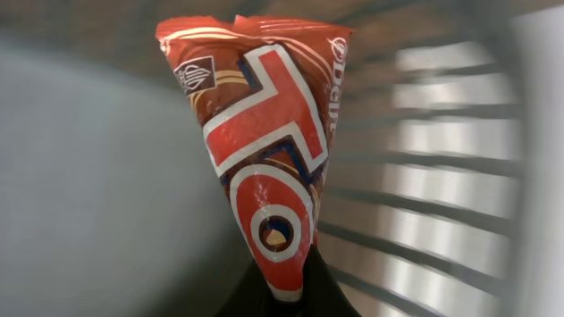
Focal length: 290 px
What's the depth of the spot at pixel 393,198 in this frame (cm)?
about 21.3 cm
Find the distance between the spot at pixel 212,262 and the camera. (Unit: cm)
about 28.7 cm
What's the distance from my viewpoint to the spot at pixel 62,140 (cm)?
about 21.5 cm
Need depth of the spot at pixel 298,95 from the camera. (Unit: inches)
about 3.0 in
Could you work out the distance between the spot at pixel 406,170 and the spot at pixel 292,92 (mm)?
about 163 mm
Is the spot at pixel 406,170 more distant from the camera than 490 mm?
no
